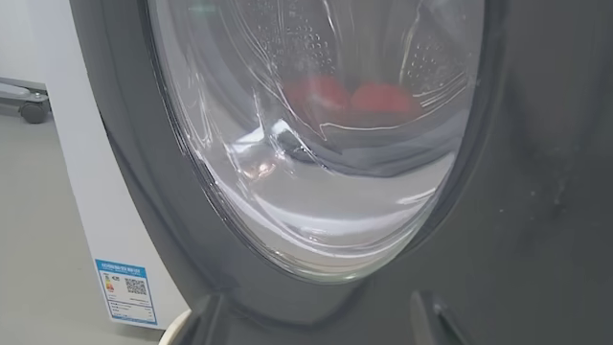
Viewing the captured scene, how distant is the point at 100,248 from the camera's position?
57.5 cm

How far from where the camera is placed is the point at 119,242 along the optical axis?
1.855 ft

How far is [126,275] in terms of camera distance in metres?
0.59

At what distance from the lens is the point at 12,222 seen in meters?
0.85

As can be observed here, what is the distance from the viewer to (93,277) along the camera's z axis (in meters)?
0.75

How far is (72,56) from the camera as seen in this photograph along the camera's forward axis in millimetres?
467

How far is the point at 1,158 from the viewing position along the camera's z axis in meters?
1.04

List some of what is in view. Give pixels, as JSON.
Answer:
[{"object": "clothes", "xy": [350, 97]}]

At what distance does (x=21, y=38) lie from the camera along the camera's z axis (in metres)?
1.14
